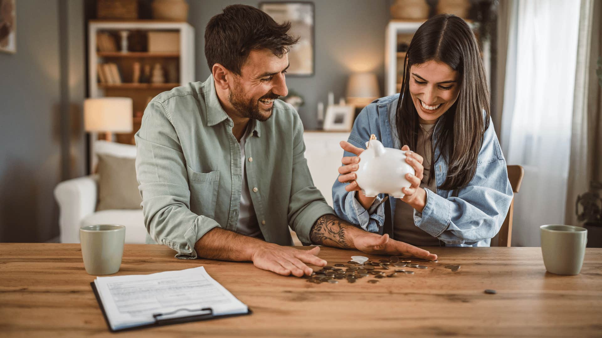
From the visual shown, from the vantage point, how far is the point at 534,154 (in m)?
3.77

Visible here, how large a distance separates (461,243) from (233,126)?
2.57 ft

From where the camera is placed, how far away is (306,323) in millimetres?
775

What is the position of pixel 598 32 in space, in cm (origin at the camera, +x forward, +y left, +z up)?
(282, -170, 78)

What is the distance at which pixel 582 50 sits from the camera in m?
2.99

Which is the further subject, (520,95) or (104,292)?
(520,95)

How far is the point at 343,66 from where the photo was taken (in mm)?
5688

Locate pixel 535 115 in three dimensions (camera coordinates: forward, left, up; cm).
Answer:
(380, -181, 41)

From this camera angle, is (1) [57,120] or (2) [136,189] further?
(1) [57,120]

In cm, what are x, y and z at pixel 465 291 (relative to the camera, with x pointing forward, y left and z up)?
(93, -31, -23)

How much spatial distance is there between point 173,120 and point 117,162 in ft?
7.16

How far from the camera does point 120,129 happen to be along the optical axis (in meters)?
4.50

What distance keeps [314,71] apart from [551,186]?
3.02m

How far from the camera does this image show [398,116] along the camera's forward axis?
1.53 m

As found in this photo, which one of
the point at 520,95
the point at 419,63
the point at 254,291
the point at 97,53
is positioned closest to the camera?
the point at 254,291

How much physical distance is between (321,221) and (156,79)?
4.32 m

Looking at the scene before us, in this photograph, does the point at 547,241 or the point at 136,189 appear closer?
the point at 547,241

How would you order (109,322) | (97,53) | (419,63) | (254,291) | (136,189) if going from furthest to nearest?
(97,53), (136,189), (419,63), (254,291), (109,322)

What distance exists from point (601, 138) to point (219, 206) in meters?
2.45

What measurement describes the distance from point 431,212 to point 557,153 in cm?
259

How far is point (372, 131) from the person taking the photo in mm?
1557

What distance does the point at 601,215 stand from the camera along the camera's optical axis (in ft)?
8.75

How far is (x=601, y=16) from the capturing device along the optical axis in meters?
2.78
